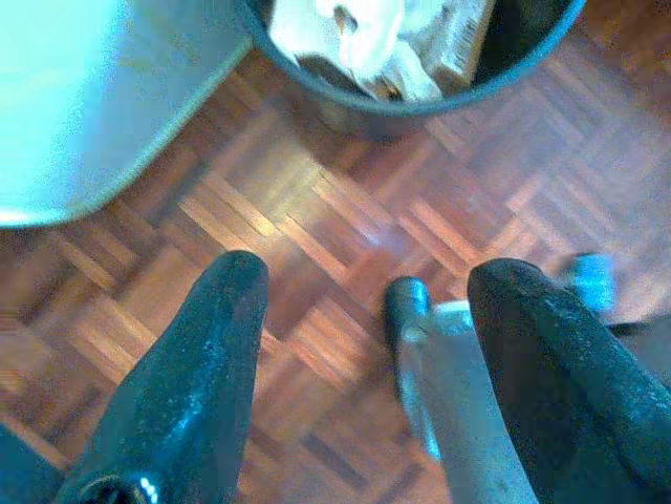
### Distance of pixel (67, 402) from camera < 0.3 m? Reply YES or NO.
NO

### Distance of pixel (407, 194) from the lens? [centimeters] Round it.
64 cm

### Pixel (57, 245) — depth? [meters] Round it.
0.64 m

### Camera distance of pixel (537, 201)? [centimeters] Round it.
63 cm

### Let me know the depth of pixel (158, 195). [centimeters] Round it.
64 cm

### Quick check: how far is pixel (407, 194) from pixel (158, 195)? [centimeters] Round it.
38 cm

